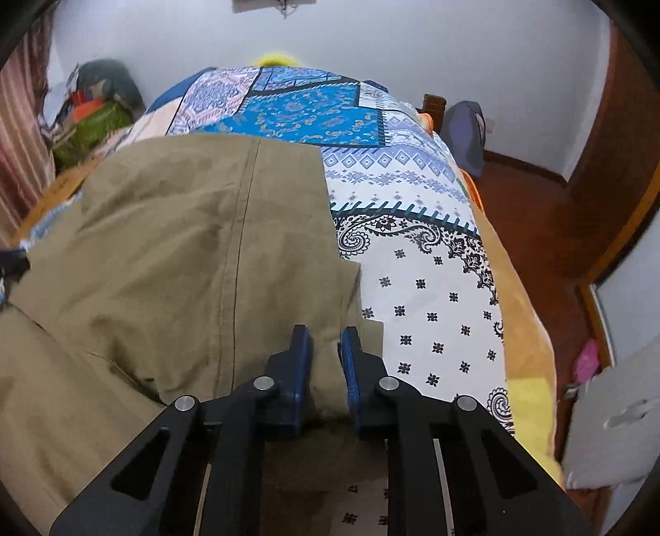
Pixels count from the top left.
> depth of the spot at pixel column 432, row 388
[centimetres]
11.4 centimetres.
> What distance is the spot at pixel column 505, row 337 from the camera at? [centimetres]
13.2 centimetres.
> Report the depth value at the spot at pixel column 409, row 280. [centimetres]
15.2 centimetres.
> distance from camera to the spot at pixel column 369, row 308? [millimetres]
144 millimetres.
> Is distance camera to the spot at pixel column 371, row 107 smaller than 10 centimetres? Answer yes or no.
No.
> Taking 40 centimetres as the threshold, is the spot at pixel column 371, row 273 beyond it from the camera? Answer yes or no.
No.
